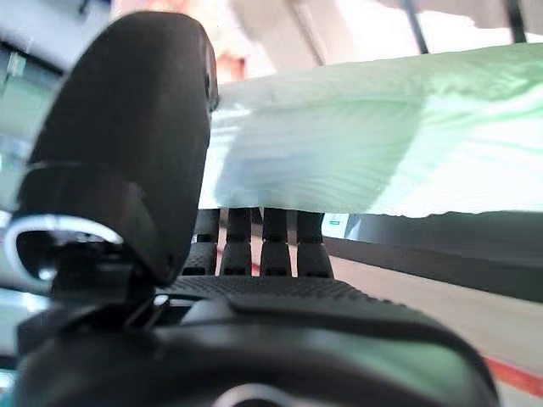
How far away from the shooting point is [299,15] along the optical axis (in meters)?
0.28

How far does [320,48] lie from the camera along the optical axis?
295mm

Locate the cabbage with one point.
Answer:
(374, 136)
